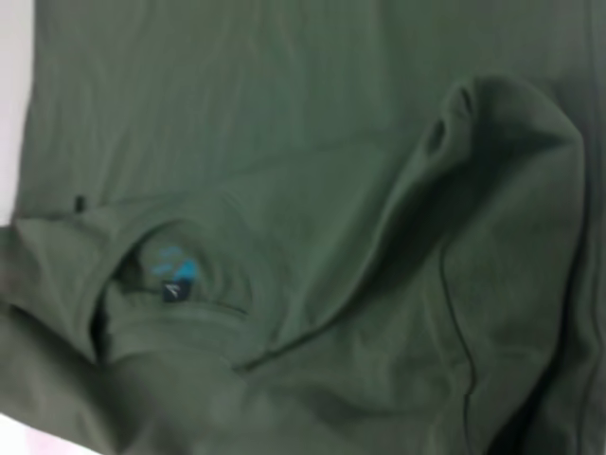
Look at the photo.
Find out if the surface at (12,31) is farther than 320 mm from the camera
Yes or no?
Yes
